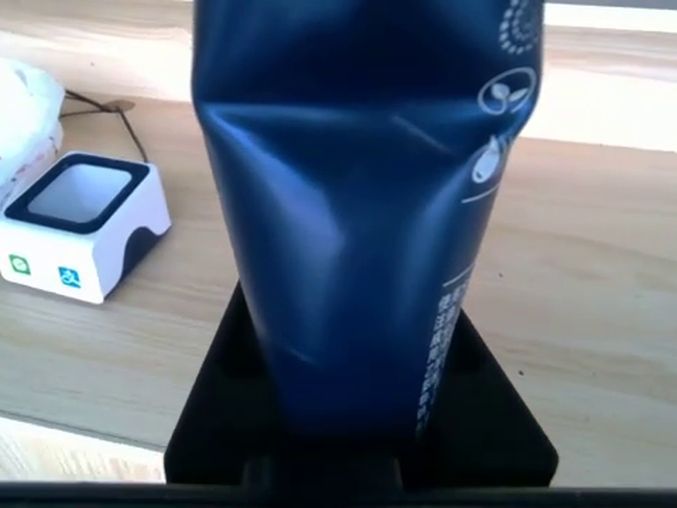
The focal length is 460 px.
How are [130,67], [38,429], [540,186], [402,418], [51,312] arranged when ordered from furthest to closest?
1. [130,67]
2. [540,186]
3. [51,312]
4. [38,429]
5. [402,418]

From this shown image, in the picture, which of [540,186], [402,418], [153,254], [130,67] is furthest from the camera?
[130,67]

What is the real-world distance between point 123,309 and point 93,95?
472mm

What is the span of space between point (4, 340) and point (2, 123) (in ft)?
1.082

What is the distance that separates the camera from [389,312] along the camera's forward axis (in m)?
0.057

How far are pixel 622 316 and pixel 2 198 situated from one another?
1.821 feet

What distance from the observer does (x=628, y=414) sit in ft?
1.038

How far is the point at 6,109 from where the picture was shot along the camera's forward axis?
0.507 metres

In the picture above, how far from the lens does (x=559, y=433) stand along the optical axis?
0.984 ft

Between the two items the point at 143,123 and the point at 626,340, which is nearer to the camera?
the point at 626,340

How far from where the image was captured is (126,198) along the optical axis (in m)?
0.350

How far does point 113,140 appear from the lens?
1.857 feet

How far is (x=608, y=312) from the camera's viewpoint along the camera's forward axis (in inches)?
15.30

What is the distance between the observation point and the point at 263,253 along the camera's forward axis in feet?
0.179

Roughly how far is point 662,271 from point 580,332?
0.423ft

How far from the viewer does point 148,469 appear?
0.911ft

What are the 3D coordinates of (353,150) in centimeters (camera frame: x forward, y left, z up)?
(4.6, -0.1, 1.0)

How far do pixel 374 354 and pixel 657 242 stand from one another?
506mm

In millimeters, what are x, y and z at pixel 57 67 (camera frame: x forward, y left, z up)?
(641, 412, 275)

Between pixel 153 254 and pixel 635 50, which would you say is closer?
pixel 153 254

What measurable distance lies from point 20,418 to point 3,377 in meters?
0.039

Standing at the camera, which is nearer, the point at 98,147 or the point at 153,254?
the point at 153,254

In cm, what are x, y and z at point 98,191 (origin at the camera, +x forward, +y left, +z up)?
(35.8, 19.4, 5.1)
